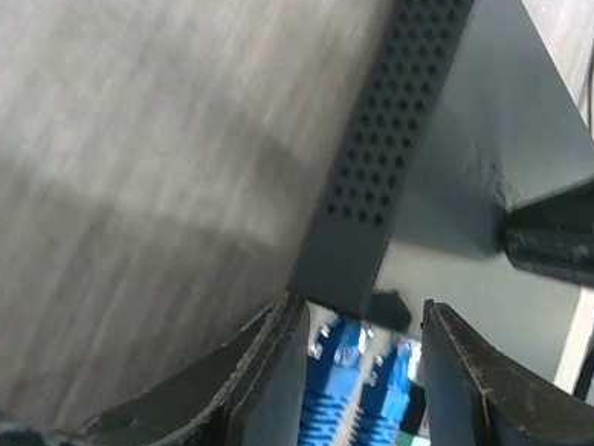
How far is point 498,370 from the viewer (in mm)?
92

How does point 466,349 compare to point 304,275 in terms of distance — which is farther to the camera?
point 304,275

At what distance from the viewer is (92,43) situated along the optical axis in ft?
0.353

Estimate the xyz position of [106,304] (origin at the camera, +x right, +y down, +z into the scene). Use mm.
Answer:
(-36, 16, 118)

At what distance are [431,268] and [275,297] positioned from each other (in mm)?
41

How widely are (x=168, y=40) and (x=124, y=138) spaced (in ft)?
0.067

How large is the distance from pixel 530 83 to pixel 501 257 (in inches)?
2.14

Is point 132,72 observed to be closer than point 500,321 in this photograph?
Yes

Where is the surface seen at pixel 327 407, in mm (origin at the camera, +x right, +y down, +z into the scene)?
(8, 46, 147)

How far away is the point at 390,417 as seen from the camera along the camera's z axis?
16.7 centimetres

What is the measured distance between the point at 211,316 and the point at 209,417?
6.2cm

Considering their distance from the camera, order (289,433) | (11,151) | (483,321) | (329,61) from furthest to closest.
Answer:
(483,321)
(329,61)
(289,433)
(11,151)

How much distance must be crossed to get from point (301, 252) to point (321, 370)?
0.030 metres

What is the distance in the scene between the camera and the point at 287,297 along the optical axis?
14.3 centimetres

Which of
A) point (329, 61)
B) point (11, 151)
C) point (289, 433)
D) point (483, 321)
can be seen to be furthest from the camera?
point (483, 321)

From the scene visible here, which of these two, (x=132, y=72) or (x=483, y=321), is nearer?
(x=132, y=72)

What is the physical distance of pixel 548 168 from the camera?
199 mm

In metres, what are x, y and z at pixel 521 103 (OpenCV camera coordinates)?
(0.067, -0.036, 0.174)

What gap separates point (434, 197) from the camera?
0.148 m

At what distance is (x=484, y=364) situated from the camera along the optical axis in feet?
0.313

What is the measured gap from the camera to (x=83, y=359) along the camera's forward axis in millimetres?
117

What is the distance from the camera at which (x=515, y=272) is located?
194 mm
